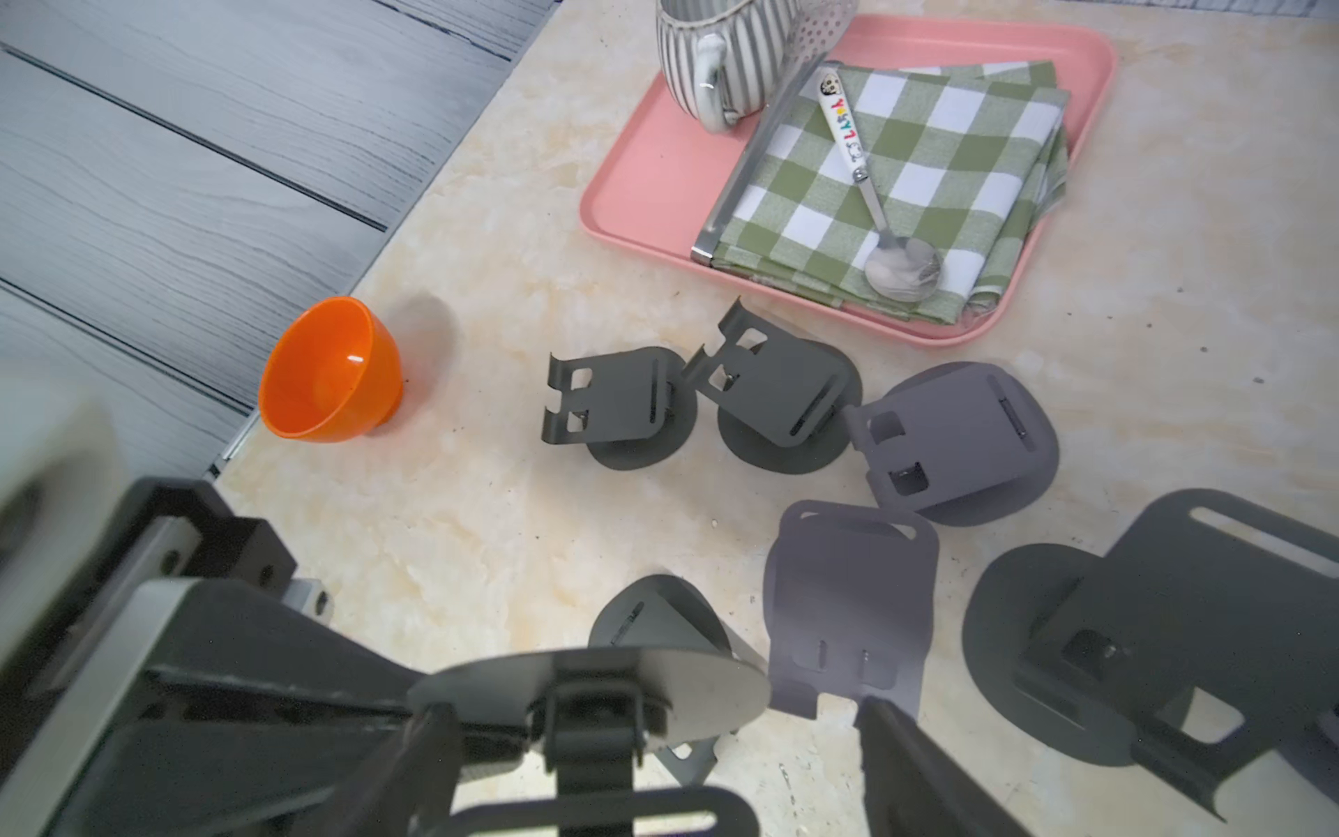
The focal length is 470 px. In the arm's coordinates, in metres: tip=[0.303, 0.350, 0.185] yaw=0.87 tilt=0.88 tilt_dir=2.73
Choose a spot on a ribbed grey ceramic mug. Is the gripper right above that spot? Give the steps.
Ribbed grey ceramic mug: pixel (725, 57)
Spot straight below the gripper: (663, 713)
Gap right in the image: about 0.006 m
Gap up in the image: about 0.337 m
Image right, in the arm's axes = (cos(yaw), sin(yaw)) = (cos(0.87), sin(0.87)) = (0.645, 0.764)
Image up, in the arm's axes = (-sin(yaw), cos(yaw)) = (-0.764, 0.645)
Move = gap right * image right + gap up * image up = 0.006 * (0.645, 0.764) + 0.337 * (-0.764, 0.645) = (-0.254, 0.222) m
Target = tip + move = (0.303, 0.350) + (-0.254, 0.222) = (0.049, 0.572) m
Distance to move = sqrt((-0.254)^2 + 0.222^2) = 0.337 m
Lined up (within 0.02 m)? 0.337 >= 0.02, so no
